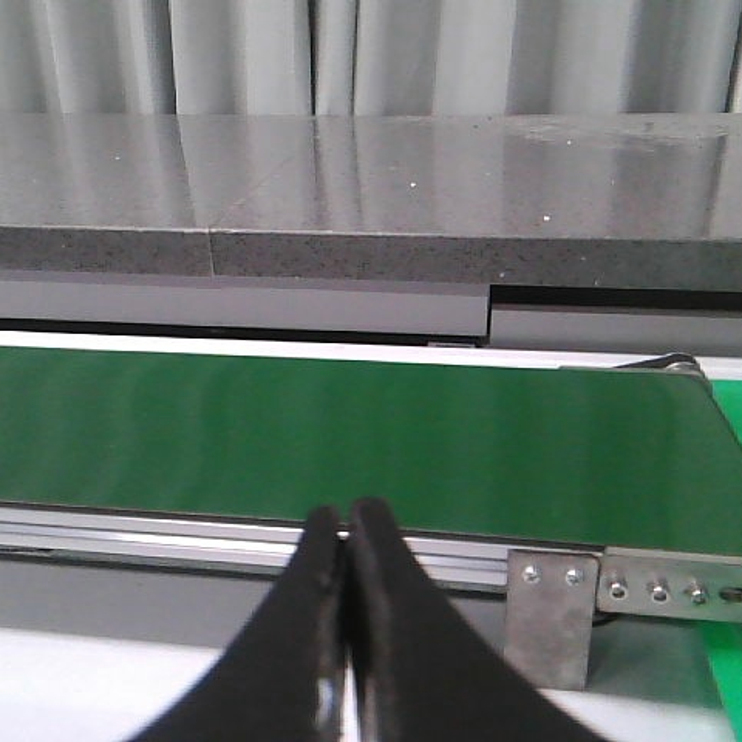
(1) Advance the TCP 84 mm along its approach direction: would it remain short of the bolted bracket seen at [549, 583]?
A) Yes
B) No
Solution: A) Yes
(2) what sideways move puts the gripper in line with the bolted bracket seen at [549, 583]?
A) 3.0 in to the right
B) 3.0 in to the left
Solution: A) 3.0 in to the right
